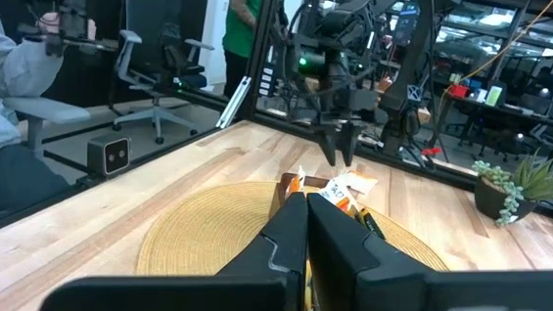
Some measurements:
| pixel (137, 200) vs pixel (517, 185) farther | pixel (517, 185) |
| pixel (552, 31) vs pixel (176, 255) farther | pixel (552, 31) |
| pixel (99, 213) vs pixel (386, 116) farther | pixel (386, 116) |
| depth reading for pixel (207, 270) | 32 centimeters |
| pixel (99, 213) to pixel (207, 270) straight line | 15 centimeters |
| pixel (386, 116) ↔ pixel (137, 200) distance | 46 centimeters |
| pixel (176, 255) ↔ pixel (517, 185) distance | 57 centimeters |
